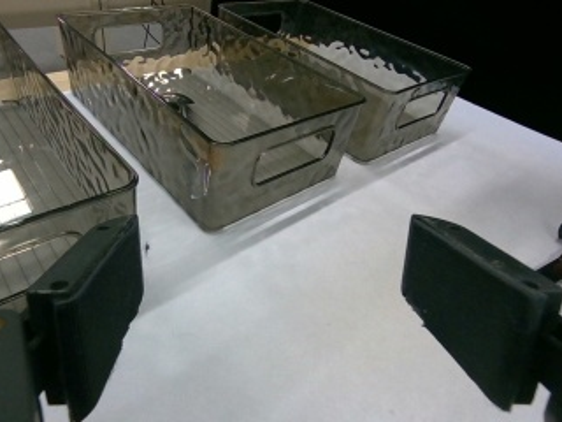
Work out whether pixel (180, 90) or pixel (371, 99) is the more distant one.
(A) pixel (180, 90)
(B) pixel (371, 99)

(A) pixel (180, 90)

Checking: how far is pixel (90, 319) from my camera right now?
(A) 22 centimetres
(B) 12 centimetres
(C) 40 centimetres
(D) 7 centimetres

(D) 7 centimetres

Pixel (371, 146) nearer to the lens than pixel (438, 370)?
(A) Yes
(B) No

(B) No

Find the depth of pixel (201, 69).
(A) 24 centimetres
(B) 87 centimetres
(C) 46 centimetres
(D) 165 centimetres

(C) 46 centimetres

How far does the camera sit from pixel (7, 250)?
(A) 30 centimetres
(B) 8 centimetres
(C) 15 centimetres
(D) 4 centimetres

(C) 15 centimetres

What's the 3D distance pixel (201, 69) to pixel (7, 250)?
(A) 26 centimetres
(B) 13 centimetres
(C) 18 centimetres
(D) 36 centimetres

(D) 36 centimetres

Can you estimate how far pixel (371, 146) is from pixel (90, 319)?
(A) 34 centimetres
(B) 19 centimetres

(A) 34 centimetres

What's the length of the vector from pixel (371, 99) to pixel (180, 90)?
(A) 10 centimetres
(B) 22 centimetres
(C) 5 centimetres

(B) 22 centimetres

